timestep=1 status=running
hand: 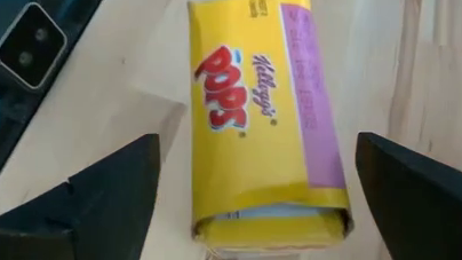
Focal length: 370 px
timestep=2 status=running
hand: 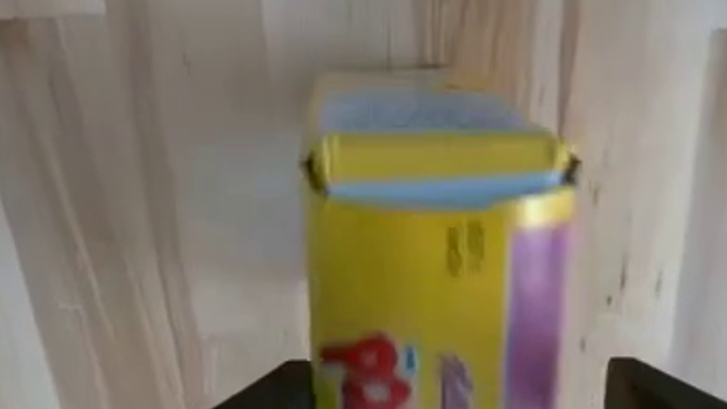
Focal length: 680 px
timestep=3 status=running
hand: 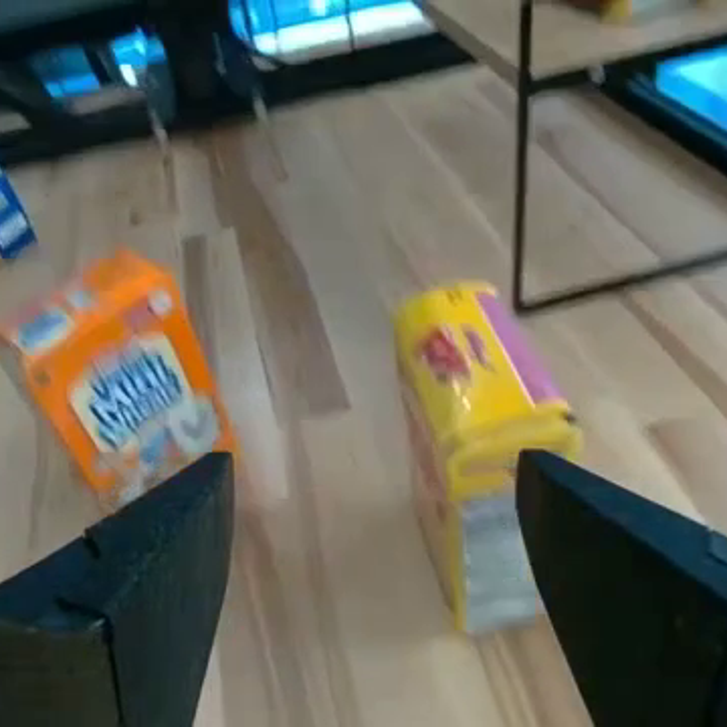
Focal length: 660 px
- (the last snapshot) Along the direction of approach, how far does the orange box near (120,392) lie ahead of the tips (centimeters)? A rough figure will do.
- 17 centimeters.
